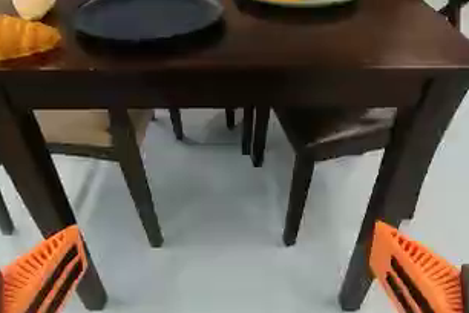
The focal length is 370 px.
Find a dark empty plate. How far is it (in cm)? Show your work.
Location: (147, 16)
Opposite edges: (72, 17), (223, 17)
Size in pixels = 223 − 72 = 151 px
Real size ≈ 24.8 cm
Distance from the camera = focal length × real size ÷ size in pixels = 370 × 24.8 ÷ 151 = 60.8 cm
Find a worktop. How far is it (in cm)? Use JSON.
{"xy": [258, 51], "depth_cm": 53.8}
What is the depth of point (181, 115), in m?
1.665
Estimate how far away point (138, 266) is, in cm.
110.6
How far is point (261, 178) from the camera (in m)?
1.366
